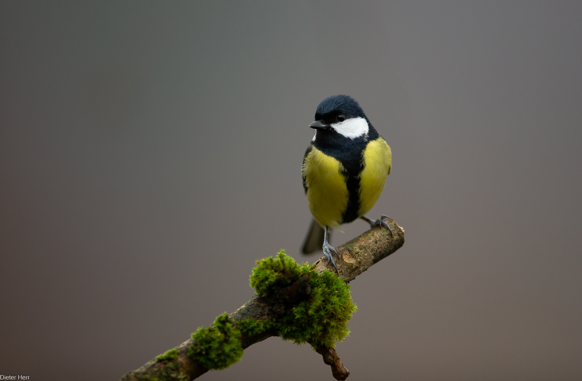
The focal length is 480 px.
Pixel [312, 316] closer than the bird? Return a boolean. Answer: true
Pixel [283, 314] closer than pixel [365, 137]? Return a boolean. Answer: true
Find the depth of pixel [340, 179]. Answer in a sentence. Answer: Pixel [340, 179] appears at a camera distance of 29.0cm.
